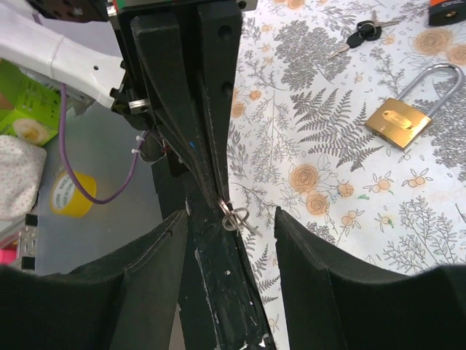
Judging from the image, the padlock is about 4.7 inches long.
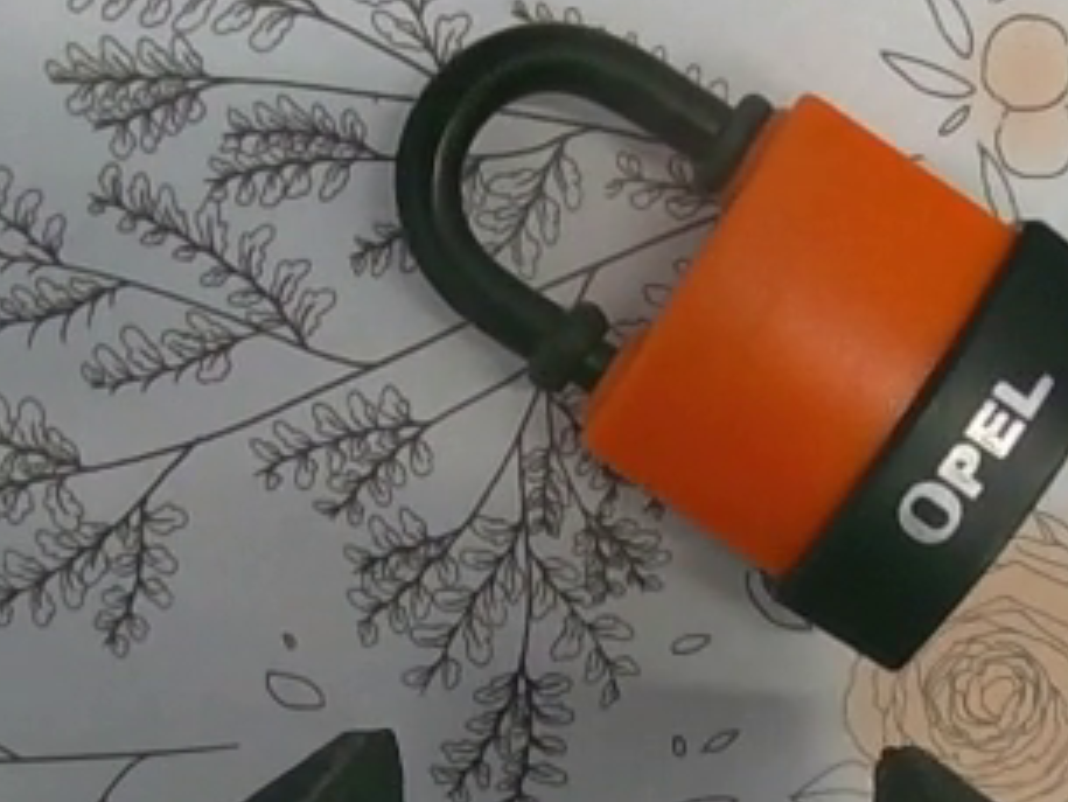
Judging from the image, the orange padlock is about 2.8 inches long.
